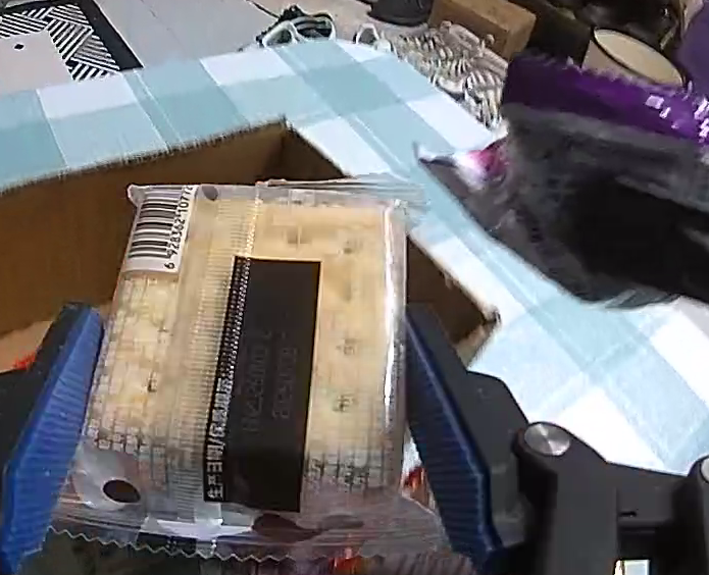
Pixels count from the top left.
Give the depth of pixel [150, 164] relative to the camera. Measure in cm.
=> 34.1 centimetres.
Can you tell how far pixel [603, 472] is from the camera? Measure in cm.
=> 8.0 centimetres.
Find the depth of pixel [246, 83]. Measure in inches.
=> 26.4 inches.
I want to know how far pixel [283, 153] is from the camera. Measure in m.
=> 0.401 metres.
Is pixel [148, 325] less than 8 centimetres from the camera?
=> No.
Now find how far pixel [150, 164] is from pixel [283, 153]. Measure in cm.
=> 9.3 centimetres.
